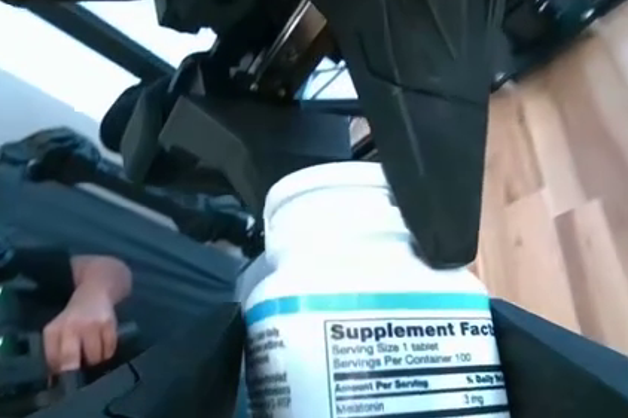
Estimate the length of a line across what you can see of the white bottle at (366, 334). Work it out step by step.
Physical size ~ 4.6 cm
Edge pixels: (248, 338), (491, 331)
Size in pixels = sqrt((491 - 248)**2 + (338 - 331)**2) = 243 px
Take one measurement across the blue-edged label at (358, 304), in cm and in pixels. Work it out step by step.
Physical size ~ 4.7 cm
Edge pixels: (245, 311), (489, 298)
Size in pixels = sqrt((489 - 245)**2 + (311 - 298)**2) = 244 px
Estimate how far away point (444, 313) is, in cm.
8.7
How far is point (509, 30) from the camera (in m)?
0.554
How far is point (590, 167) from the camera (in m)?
0.448
